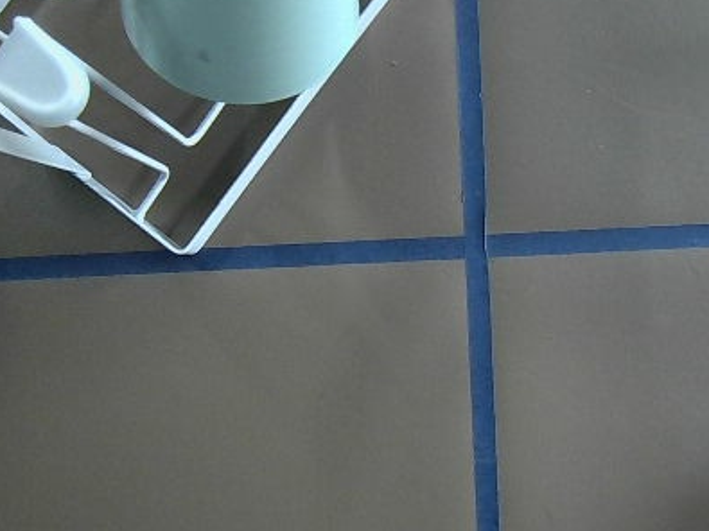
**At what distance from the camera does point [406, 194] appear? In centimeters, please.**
It's roughly 35.8 centimeters from the lens.

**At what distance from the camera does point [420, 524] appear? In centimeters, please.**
It's roughly 35.4 centimeters from the lens.

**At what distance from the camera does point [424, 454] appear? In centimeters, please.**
It's roughly 35.5 centimeters from the lens.

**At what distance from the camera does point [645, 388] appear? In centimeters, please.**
It's roughly 34.5 centimeters from the lens.

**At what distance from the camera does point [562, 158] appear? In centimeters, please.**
It's roughly 35.1 centimeters from the lens.

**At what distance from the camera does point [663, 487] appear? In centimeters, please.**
It's roughly 34.3 centimeters from the lens.

